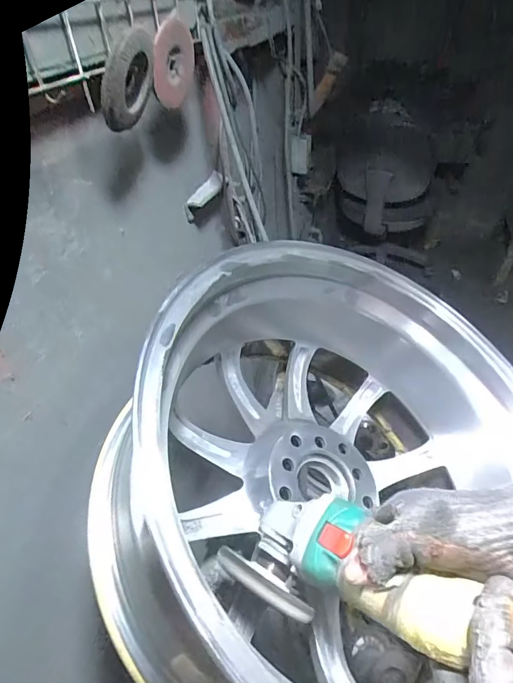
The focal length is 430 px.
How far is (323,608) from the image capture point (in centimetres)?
43.5

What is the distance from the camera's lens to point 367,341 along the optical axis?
1.901 feet

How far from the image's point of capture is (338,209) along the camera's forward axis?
5.421 ft

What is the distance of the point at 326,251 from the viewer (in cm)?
50.7

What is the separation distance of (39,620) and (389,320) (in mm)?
567

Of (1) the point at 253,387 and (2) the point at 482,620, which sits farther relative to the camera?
(1) the point at 253,387

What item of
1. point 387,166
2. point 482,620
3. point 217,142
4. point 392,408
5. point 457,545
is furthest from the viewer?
point 387,166

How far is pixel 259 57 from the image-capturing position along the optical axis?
890 millimetres

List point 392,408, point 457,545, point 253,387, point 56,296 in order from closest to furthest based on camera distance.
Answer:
point 457,545, point 56,296, point 392,408, point 253,387

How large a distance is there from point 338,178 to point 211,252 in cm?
96.5

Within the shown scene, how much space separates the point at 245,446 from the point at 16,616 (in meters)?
0.318

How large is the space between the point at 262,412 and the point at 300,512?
175mm

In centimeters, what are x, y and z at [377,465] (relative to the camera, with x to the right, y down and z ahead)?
(16.1, 16.4, 56.8)

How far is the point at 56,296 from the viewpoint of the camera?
1.571ft

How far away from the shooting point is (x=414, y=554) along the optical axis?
11.59 inches

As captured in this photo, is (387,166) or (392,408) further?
(387,166)

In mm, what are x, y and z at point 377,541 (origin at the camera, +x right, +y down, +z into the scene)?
(87, 145, 311)

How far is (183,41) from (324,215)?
1.210 metres

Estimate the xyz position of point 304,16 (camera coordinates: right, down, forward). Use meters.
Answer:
(0.110, -0.745, 0.985)

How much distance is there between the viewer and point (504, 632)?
0.815 feet

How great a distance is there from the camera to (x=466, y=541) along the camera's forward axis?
0.932 ft

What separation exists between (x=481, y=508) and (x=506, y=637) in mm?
73

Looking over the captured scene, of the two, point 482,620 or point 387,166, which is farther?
point 387,166
